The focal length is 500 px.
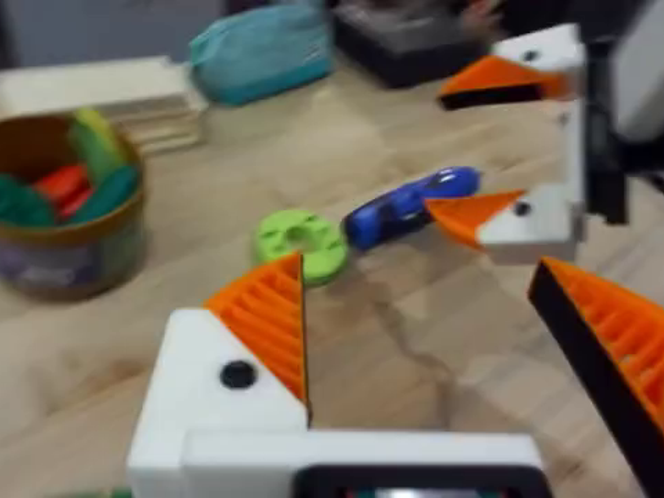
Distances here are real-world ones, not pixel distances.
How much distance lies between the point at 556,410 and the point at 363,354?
18.3cm

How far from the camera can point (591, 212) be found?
317 millimetres

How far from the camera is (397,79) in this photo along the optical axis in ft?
2.537

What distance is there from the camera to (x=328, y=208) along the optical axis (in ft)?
1.844

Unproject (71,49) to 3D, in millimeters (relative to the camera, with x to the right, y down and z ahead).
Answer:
(-736, -564, 1389)

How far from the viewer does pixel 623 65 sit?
285 millimetres

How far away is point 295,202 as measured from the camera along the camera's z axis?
0.555m

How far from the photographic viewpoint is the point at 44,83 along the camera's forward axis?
0.501 metres

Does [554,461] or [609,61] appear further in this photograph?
[554,461]

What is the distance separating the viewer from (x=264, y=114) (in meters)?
0.656

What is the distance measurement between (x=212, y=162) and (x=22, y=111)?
190mm

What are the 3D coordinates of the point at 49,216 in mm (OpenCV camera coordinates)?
(-211, -24, 366)

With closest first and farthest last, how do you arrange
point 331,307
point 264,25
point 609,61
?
point 609,61
point 331,307
point 264,25

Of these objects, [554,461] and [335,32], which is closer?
[554,461]

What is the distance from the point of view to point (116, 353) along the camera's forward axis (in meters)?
0.385

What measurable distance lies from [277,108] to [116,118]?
0.224m

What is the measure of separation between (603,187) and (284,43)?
493 mm

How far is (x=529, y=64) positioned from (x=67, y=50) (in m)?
1.417

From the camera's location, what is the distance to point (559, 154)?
77.5 cm

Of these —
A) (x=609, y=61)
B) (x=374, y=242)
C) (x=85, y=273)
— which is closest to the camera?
(x=609, y=61)

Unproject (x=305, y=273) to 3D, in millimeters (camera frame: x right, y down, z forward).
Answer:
(-25, 22, 463)

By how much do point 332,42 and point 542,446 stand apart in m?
0.666

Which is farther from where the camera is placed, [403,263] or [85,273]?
[403,263]
